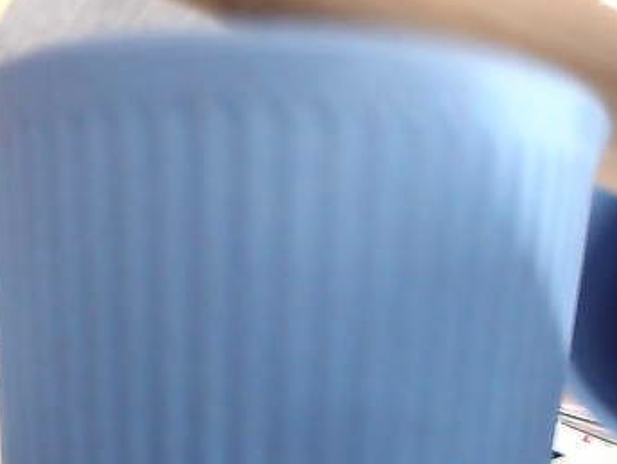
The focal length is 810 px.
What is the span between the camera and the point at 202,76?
68mm

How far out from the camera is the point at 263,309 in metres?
0.07

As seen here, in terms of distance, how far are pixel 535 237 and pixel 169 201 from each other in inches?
1.39

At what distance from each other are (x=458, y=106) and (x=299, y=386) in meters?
0.03

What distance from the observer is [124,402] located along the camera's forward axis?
7.4 cm

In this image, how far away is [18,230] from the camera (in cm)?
8.0

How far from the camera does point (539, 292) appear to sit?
8.1 centimetres

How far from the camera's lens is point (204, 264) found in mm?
70

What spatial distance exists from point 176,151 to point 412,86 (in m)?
0.02

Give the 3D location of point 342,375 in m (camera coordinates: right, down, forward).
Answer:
(0.003, 0.013, 0.071)

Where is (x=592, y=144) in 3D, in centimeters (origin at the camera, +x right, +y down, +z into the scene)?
(3.0, -0.9, 8.6)

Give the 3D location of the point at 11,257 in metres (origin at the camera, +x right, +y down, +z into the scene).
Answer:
(-0.030, 0.003, 0.081)

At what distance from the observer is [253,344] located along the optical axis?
7.0cm

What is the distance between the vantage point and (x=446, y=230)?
72mm

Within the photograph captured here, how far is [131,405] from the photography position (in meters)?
0.07

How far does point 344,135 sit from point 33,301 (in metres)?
0.04
